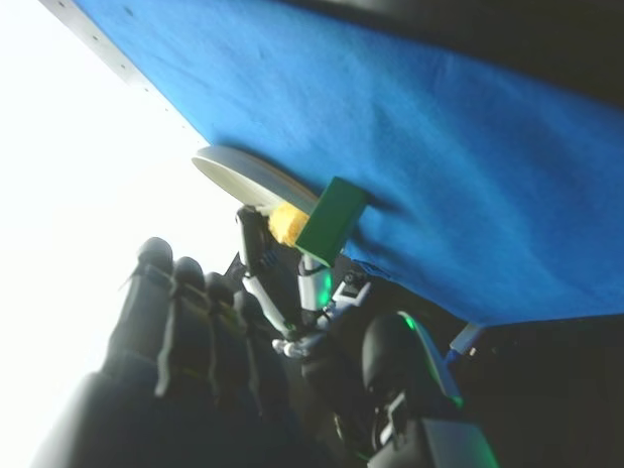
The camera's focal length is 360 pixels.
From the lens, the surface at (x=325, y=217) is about 22.3 centimeters away.
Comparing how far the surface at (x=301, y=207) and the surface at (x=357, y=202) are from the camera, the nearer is the surface at (x=357, y=202).
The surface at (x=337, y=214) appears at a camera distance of 22.3 centimeters.
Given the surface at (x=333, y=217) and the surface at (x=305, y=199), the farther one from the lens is the surface at (x=305, y=199).
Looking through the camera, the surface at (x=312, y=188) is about 28.2 centimeters away.
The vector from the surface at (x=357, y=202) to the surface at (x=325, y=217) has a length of 2.2 centimeters.
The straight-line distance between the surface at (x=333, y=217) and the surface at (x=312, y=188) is 6.5 centimeters.
